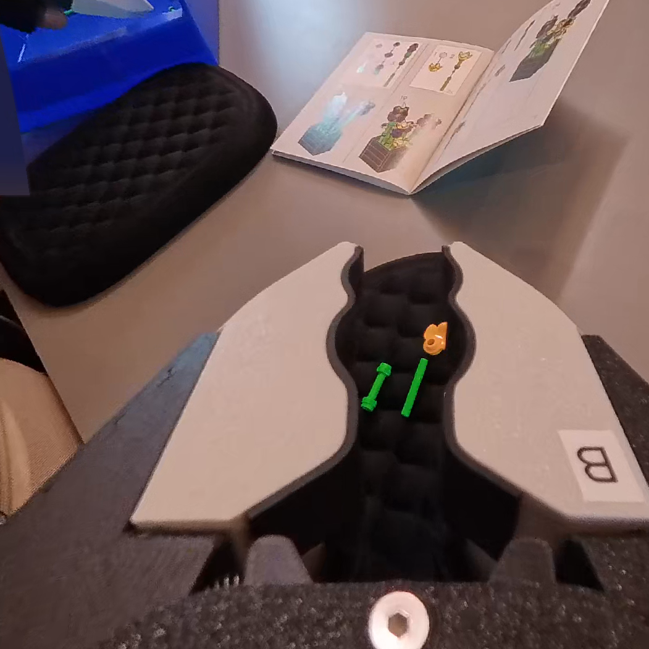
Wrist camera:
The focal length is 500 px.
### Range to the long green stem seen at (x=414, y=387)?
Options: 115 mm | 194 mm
194 mm

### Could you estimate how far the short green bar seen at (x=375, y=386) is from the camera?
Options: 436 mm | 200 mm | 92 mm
200 mm

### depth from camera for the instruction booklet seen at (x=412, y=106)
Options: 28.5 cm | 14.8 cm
28.5 cm

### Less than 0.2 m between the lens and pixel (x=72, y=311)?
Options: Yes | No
No

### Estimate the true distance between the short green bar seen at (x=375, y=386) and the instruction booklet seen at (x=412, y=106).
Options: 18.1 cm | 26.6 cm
18.1 cm

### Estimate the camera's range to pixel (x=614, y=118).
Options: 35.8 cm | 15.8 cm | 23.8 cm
23.8 cm

